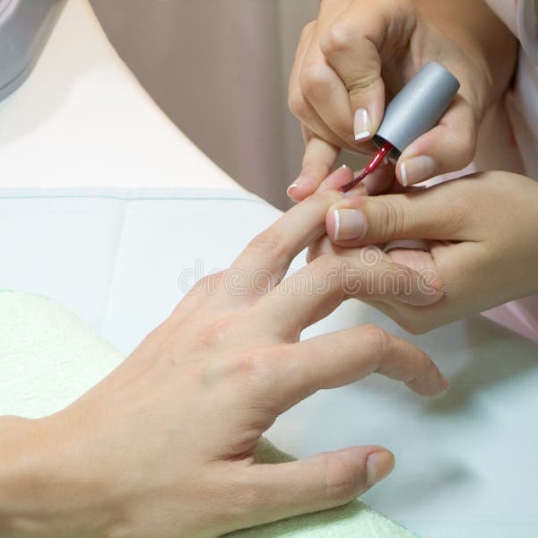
The distance from the camera to the nail polish brush seen at 411,115 is 456 millimeters.
From the image, the width of the nail polish brush seen at 411,115 is estimated at 19 millimeters.
The overall length of the nail polish brush seen at 411,115 works out to 63 millimeters.
